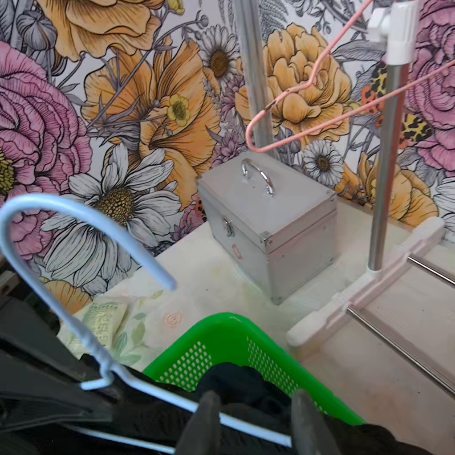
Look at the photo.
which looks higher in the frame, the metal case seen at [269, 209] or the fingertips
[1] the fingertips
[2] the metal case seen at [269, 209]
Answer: 2
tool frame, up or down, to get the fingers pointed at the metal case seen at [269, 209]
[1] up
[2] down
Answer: 2
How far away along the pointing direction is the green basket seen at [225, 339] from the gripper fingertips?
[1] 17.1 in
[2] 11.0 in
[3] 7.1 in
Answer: 2
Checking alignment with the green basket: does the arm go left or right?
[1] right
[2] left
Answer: 2
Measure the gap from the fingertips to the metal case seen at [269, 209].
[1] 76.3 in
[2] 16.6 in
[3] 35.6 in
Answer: 2
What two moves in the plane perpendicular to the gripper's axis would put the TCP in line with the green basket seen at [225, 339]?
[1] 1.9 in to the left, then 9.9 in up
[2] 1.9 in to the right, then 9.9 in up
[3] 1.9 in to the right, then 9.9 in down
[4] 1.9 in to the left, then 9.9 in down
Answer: 4
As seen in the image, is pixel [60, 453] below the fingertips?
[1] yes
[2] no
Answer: 1
